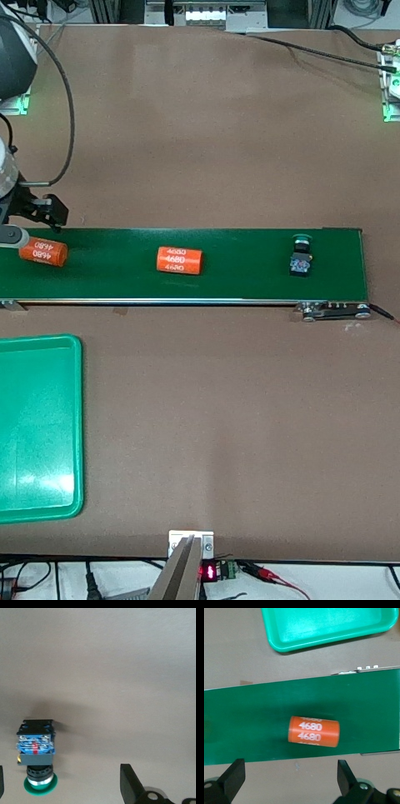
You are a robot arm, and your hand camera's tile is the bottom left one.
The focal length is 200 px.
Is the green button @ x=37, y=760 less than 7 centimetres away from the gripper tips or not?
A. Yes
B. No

A

